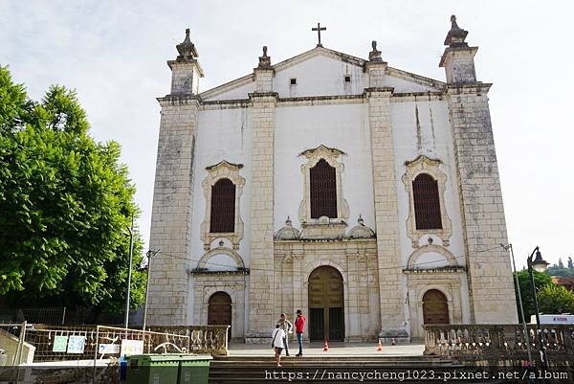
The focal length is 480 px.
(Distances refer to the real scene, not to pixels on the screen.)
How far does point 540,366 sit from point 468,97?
12602mm

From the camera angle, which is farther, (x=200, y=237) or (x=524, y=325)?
(x=200, y=237)

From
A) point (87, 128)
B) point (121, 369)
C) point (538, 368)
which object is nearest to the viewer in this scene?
point (121, 369)

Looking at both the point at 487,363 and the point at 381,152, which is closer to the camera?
the point at 487,363

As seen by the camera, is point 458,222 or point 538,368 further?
point 458,222

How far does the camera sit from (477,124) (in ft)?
69.3

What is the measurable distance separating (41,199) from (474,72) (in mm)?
18421

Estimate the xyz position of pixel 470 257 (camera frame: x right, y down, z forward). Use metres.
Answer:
(7.34, 2.61, 19.42)

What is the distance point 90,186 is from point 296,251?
8.66 meters

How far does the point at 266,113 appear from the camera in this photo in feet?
73.2

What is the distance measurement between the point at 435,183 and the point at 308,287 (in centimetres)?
711

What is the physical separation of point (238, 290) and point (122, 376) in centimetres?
1162

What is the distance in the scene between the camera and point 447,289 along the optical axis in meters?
19.5

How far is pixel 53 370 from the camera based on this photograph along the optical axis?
32.6 feet

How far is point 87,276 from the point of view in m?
16.6

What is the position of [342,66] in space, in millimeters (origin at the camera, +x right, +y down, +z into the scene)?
(2676, -5993, 23172)

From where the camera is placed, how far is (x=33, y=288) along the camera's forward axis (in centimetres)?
1547

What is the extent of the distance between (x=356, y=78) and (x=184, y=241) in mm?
10986

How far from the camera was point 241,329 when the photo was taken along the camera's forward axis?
782 inches

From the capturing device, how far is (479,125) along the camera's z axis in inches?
830

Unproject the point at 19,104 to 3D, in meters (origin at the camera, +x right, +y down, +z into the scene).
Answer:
(-9.23, -3.01, 16.73)

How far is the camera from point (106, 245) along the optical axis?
53.9 ft

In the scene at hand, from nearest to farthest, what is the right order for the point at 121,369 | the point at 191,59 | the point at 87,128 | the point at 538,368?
the point at 121,369 → the point at 538,368 → the point at 87,128 → the point at 191,59
